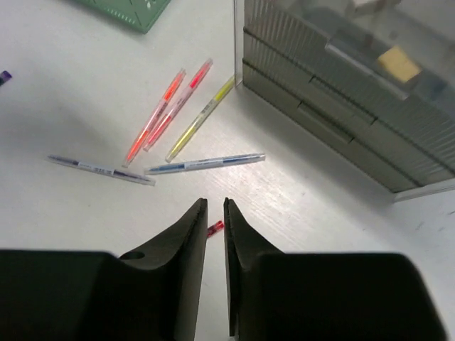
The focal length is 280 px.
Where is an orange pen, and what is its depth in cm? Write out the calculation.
Pixel: (141, 138)
Opposite edges: (123, 166), (184, 71)
Apparent size = √((184 - 123)² + (166 - 71)²) = 113 px
Actual size ≈ 15.3 cm
Depth = focal length · actual size / apparent size = 280 · 15.3 / 113 = 37.9 cm
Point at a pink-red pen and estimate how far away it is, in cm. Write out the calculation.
Pixel: (160, 127)
Opposite edges: (144, 148), (211, 60)
Apparent size = √((211 - 144)² + (148 - 60)²) = 111 px
Actual size ≈ 15.3 cm
Depth = focal length · actual size / apparent size = 280 · 15.3 / 111 = 38.6 cm
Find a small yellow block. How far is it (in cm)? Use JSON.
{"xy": [394, 60], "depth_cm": 24.0}
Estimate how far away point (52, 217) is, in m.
0.35
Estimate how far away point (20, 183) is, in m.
0.36
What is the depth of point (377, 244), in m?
0.33
